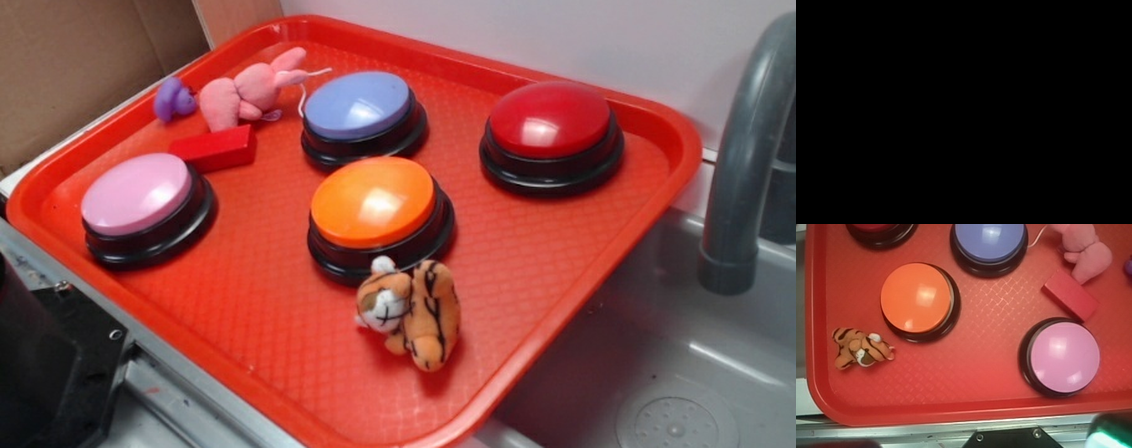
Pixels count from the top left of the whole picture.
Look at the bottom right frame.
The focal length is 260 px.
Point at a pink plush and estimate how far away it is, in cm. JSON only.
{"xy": [1086, 245], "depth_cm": 25.8}
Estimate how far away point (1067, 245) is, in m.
0.267
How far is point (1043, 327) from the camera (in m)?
0.261
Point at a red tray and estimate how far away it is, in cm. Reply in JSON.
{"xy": [987, 386], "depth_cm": 28.1}
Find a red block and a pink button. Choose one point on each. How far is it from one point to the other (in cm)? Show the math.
Red block: pixel (1070, 295), depth ≈ 27.3 cm
Pink button: pixel (1063, 356), depth ≈ 25.3 cm
Difference in the image plane ≈ 6.6 cm
Depth difference = 27.3 - 25.3 = 2.0 cm
Distance = sqrt(difference in the image plane^2 + depth difference^2) = sqrt(6.6^2 + 2.0^2) = 6.9 cm
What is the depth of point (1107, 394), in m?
0.283
